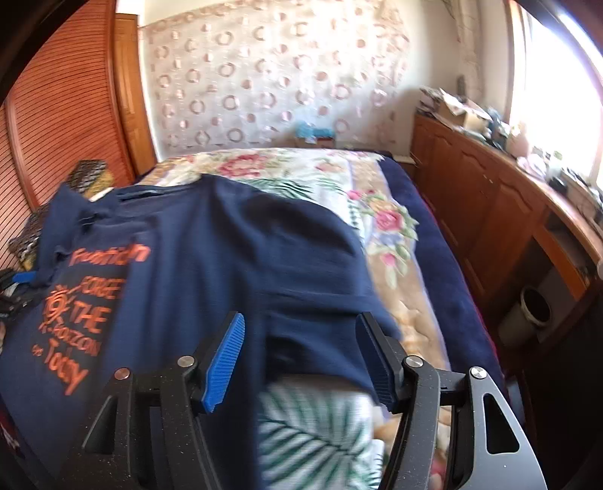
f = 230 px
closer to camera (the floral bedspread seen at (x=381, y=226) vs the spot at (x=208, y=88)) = floral bedspread seen at (x=381, y=226)
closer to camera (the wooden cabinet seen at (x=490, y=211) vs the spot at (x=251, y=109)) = wooden cabinet seen at (x=490, y=211)
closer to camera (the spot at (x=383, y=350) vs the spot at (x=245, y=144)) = spot at (x=383, y=350)
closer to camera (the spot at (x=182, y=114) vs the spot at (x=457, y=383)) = spot at (x=457, y=383)
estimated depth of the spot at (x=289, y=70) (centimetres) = 140
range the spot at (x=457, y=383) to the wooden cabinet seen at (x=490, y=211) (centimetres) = 122
